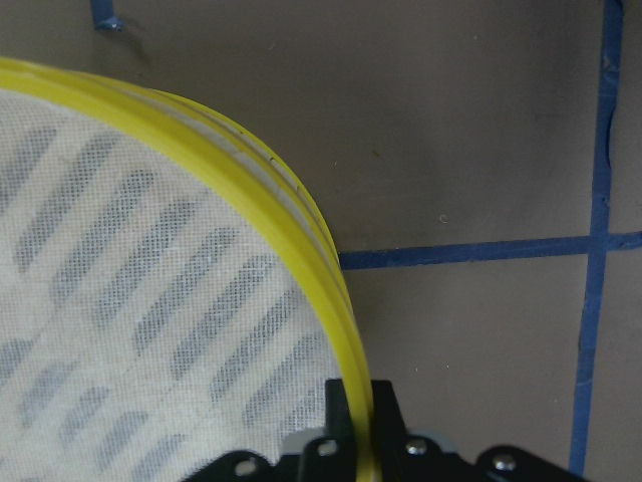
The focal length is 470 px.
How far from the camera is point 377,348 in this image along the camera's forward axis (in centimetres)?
26.0

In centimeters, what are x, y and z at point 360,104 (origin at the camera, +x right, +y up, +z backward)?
(1.8, 6.7, -22.8)

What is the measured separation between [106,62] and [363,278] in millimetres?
164

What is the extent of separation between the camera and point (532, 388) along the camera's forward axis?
27.0cm

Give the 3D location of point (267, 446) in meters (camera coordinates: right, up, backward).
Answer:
(-0.021, -0.076, -0.172)

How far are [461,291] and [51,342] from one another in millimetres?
193

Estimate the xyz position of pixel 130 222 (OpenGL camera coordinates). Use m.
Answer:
(-0.062, 0.006, -0.151)

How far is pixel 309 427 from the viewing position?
169 mm

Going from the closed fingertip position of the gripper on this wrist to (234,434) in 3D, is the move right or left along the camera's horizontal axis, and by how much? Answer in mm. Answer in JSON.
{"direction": "left", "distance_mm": 44}

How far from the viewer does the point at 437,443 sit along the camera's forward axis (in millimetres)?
116

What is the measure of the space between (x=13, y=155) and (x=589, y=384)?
302 millimetres

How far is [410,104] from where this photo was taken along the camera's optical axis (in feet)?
0.752

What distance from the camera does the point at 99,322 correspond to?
6.30 inches

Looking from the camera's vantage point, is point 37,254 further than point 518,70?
No

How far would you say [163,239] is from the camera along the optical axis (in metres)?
0.153

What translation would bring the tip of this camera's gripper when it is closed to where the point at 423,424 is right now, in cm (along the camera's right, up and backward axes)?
(4.7, -5.0, -11.3)

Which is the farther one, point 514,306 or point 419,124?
point 514,306

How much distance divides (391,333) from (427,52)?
0.480 feet

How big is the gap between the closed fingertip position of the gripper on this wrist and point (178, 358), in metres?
0.065

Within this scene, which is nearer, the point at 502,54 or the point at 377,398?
the point at 377,398

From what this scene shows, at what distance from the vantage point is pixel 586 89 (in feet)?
0.755

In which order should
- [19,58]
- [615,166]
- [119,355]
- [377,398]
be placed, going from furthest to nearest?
[615,166]
[19,58]
[119,355]
[377,398]

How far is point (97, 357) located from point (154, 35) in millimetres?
147

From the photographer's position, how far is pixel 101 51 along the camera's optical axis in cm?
21.8

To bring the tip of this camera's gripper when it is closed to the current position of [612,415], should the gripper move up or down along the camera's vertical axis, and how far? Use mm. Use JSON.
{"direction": "down", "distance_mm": 46}

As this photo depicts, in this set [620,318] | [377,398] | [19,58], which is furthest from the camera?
[620,318]

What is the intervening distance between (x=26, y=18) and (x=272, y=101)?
11.8cm
